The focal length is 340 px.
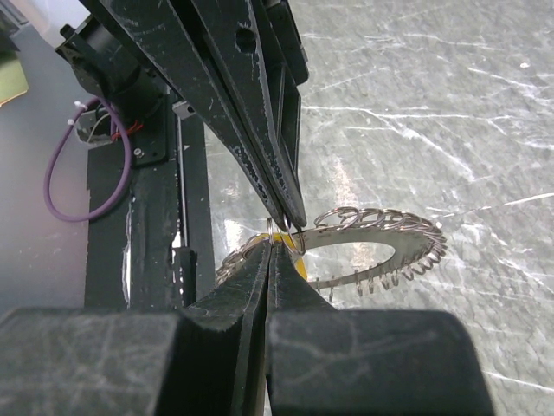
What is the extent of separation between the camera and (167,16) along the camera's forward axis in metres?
0.118

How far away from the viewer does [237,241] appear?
0.397 m

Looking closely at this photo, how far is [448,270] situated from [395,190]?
0.105m

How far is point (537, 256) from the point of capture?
0.347 m

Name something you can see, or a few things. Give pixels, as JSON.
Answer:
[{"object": "keyring", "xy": [421, 236]}]

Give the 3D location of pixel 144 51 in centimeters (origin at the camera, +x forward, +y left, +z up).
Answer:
(12.4, 5.1, 5.7)

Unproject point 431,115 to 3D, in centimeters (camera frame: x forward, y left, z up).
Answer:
(42.9, -18.8, 11.5)

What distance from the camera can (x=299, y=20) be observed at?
0.527m

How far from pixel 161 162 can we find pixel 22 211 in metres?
0.198

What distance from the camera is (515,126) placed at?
40.8 cm

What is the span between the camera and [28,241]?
431 mm

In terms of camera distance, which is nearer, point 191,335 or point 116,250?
point 191,335

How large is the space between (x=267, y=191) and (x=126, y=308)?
0.309m

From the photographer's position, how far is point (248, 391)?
0.068 metres

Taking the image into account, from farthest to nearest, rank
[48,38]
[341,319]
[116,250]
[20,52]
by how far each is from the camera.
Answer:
[20,52], [116,250], [48,38], [341,319]

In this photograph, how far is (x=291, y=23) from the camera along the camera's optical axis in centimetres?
15.8

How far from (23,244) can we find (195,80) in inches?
17.07

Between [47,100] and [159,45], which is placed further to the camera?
[47,100]
